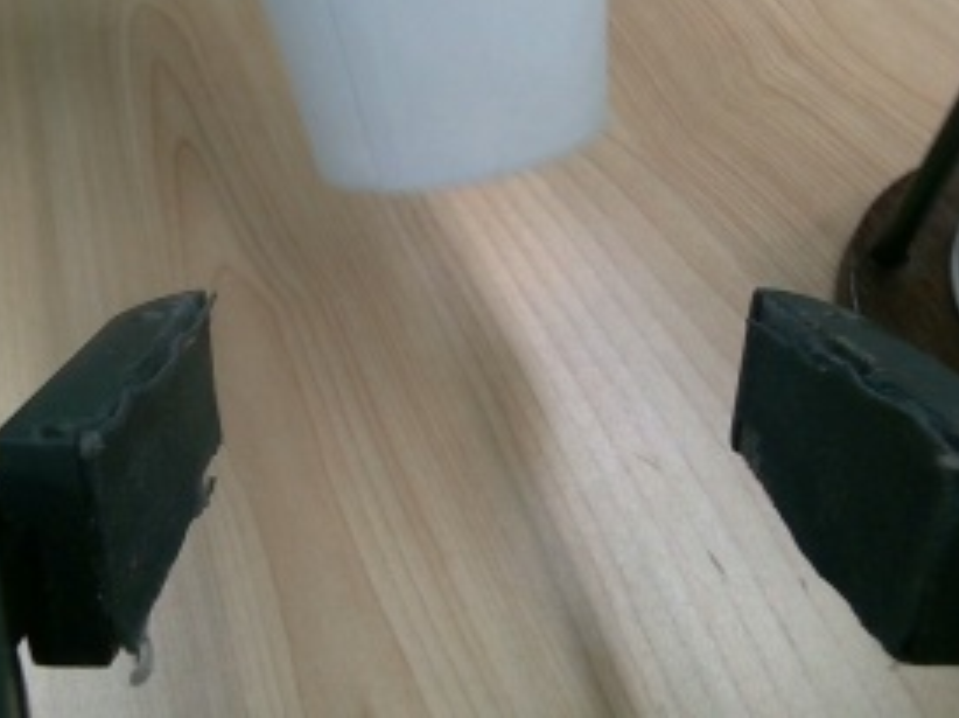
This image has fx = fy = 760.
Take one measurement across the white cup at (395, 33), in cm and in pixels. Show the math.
True size: about 5.4 cm
Edge pixels: (278, 33), (603, 33)
Size in the image = 603 - 278 = 325 px
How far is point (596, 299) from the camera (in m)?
0.203
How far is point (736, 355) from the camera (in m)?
0.188
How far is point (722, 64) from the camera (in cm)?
24.6
